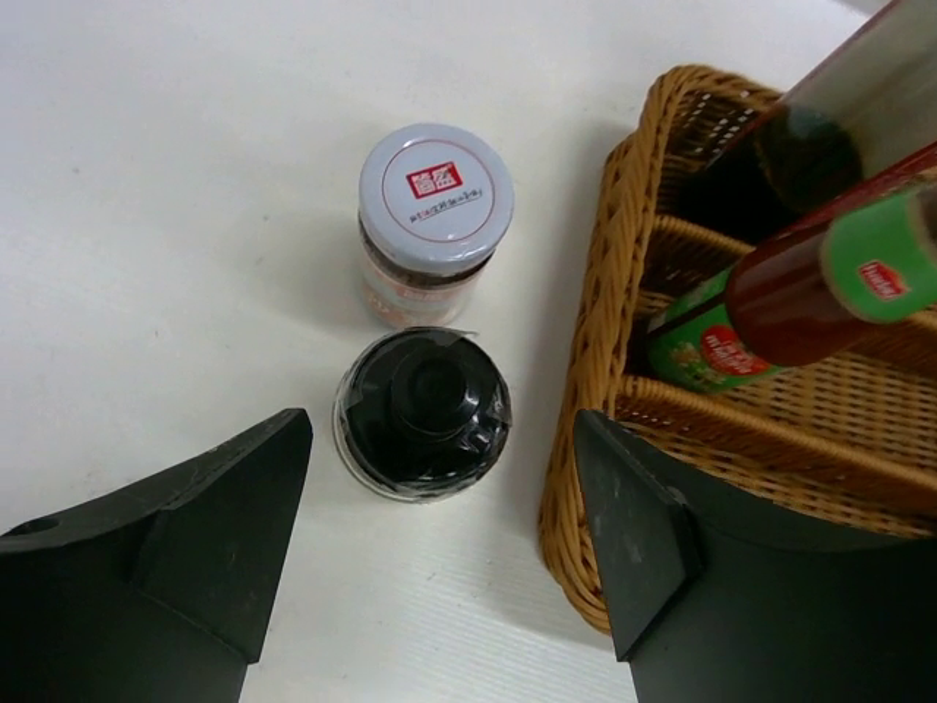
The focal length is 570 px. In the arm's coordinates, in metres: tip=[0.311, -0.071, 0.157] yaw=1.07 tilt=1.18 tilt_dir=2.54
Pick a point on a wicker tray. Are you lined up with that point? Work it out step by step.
Wicker tray: at (857, 454)
Spot straight below the gripper: (426, 435)
Error right in the picture ≈ 0.216 m
Error up in the picture ≈ 0.004 m
Picture right, in the arm's axes = (cos(yaw), sin(yaw)) = (cos(1.07), sin(1.07)) = (0.480, 0.877)
Picture up, in the arm's axes = (-sin(yaw), cos(yaw)) = (-0.877, 0.480)
Move = error right × picture right + error up × picture up = 0.216 × (0.480, 0.877) + 0.004 × (-0.877, 0.480) = (0.100, 0.191) m
New position = tip + move = (0.311, -0.071) + (0.100, 0.191) = (0.411, 0.120) m
Distance to move = √(0.100² + 0.191²) = 0.216 m
Lined up (within 0.02 m)? 0.216 ≥ 0.02, so no
